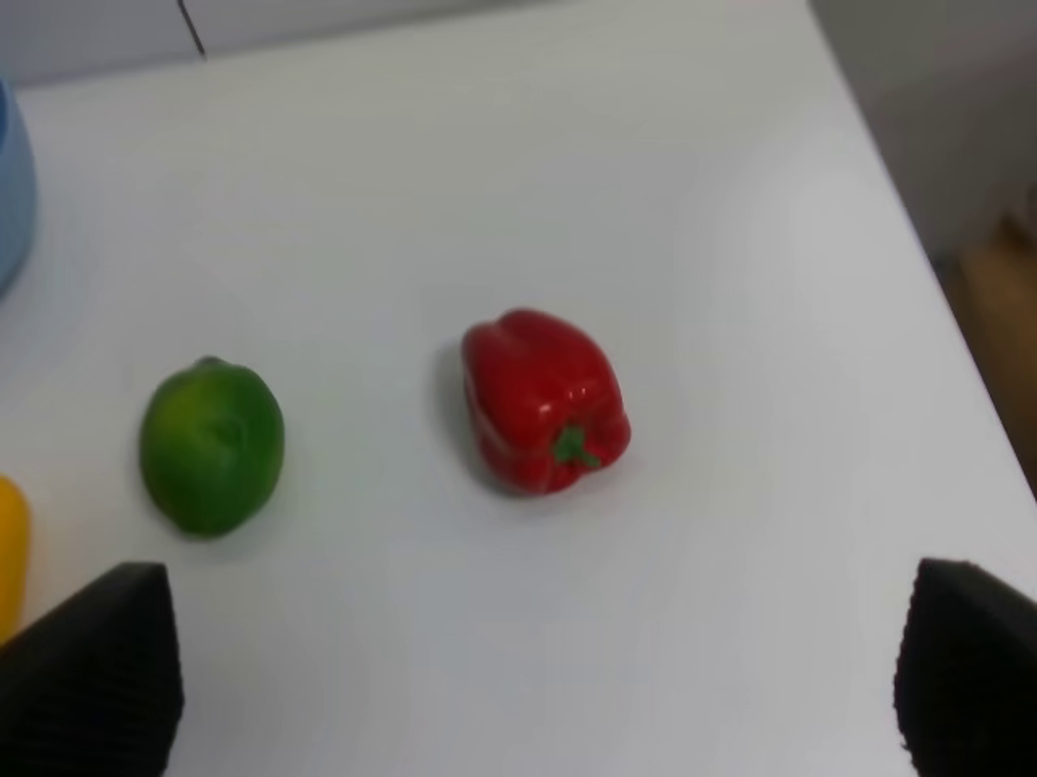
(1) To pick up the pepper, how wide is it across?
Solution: 0.068 m
